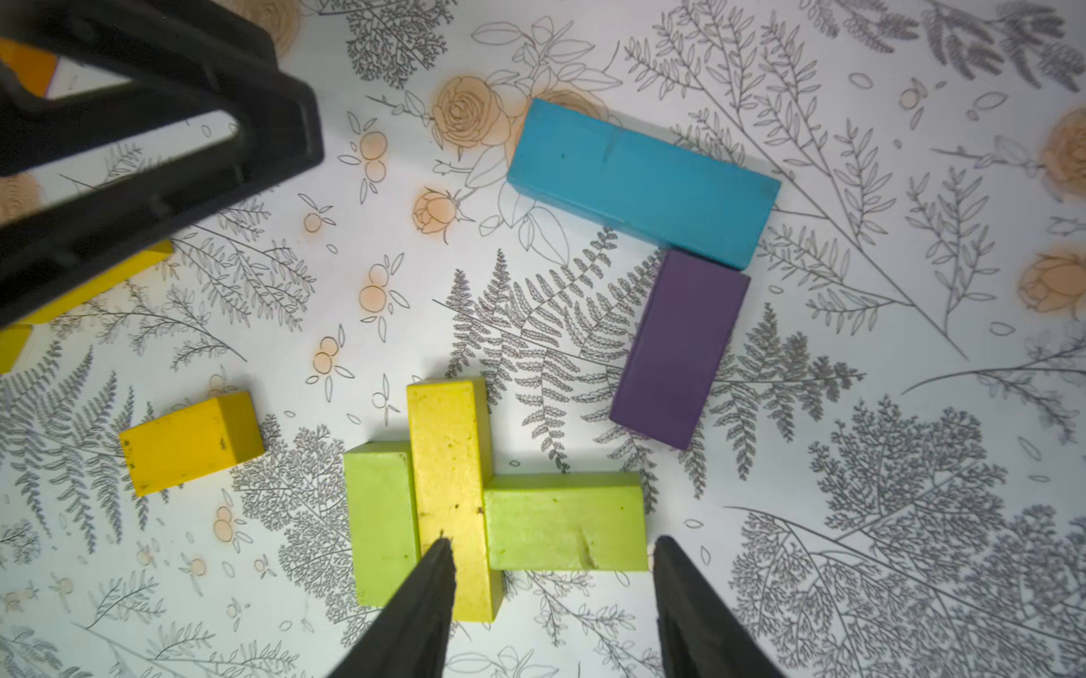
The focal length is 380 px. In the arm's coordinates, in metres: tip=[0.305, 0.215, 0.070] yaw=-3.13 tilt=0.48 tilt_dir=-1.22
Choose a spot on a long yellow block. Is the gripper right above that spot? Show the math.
Long yellow block: at (447, 405)
Where the gripper would land: (571, 487)
Gap right in the picture ≈ -0.048 m
Gap up in the picture ≈ 0.027 m
Picture right, in the arm's axes = (cos(yaw), sin(yaw)) = (cos(-3.13), sin(-3.13)) = (-1.000, -0.012)
Picture up, in the arm's axes = (-sin(yaw), cos(yaw)) = (0.012, -1.000)
Move = gap right · picture right + gap up · picture up = -0.048 · (-1.000, -0.012) + 0.027 · (0.012, -1.000) = (0.048, -0.026) m
New position = tip + move = (0.305, 0.215) + (0.048, -0.026) = (0.353, 0.189) m
Length of the move = √(0.048² + (-0.026)²) = 0.055 m
Lined up (within 0.02 m)? 0.055 ≥ 0.02, so no
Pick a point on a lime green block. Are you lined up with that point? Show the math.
Lime green block: at (563, 521)
Where the gripper would land: (571, 487)
Gap right in the picture ≈ -0.003 m
Gap up in the picture ≈ -0.012 m
Picture right, in the arm's axes = (cos(yaw), sin(yaw)) = (cos(-3.13), sin(-3.13)) = (-1.000, -0.012)
Picture up, in the arm's axes = (-sin(yaw), cos(yaw)) = (0.012, -1.000)
Move = gap right · picture right + gap up · picture up = -0.003 · (-1.000, -0.012) + (-0.012) · (0.012, -1.000) = (0.003, 0.012) m
New position = tip + move = (0.305, 0.215) + (0.003, 0.012) = (0.308, 0.227) m
Length of the move = √(0.003² + 0.012²) = 0.012 m
Lined up (within 0.02 m)? 0.012 < 0.02, so yes
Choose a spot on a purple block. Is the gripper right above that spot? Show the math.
Purple block: at (696, 300)
Where the gripper would land: (571, 487)
Gap right in the picture ≈ 0.043 m
Gap up in the picture ≈ 0.064 m
Picture right, in the arm's axes = (cos(yaw), sin(yaw)) = (cos(-3.13), sin(-3.13)) = (-1.000, -0.012)
Picture up, in the arm's axes = (-sin(yaw), cos(yaw)) = (0.012, -1.000)
Move = gap right · picture right + gap up · picture up = 0.043 · (-1.000, -0.012) + 0.064 · (0.012, -1.000) = (-0.042, -0.065) m
New position = tip + move = (0.305, 0.215) + (-0.042, -0.065) = (0.263, 0.150) m
Length of the move = √((-0.042)² + (-0.065)²) = 0.077 m
Lined up (within 0.02 m)? 0.077 ≥ 0.02, so no
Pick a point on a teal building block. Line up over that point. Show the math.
Teal building block: at (688, 201)
Where the gripper would land: (571, 487)
Gap right in the picture ≈ 0.039 m
Gap up in the picture ≈ 0.095 m
Picture right, in the arm's axes = (cos(yaw), sin(yaw)) = (cos(-3.13), sin(-3.13)) = (-1.000, -0.012)
Picture up, in the arm's axes = (-sin(yaw), cos(yaw)) = (0.012, -1.000)
Move = gap right · picture right + gap up · picture up = 0.039 · (-1.000, -0.012) + 0.095 · (0.012, -1.000) = (-0.038, -0.095) m
New position = tip + move = (0.305, 0.215) + (-0.038, -0.095) = (0.267, 0.120) m
Length of the move = √((-0.038)² + (-0.095)²) = 0.102 m
Lined up already (within 0.02 m)? 0.102 ≥ 0.02, so no
